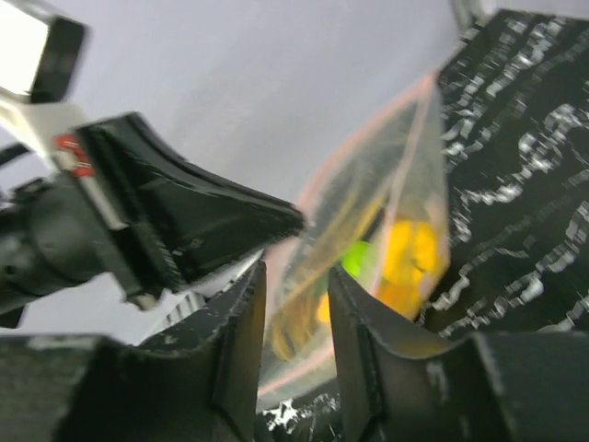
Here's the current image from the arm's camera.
| point (486, 204) or point (466, 30) nearer camera | point (486, 204) |
| farther target (point (344, 197), point (55, 231)) | point (344, 197) |
| point (564, 162) depth | 0.422 m |
| extra camera distance point (174, 139) compared to point (264, 197) | 0.322 m |
| true distance point (174, 139) to point (486, 204) | 0.445 m |
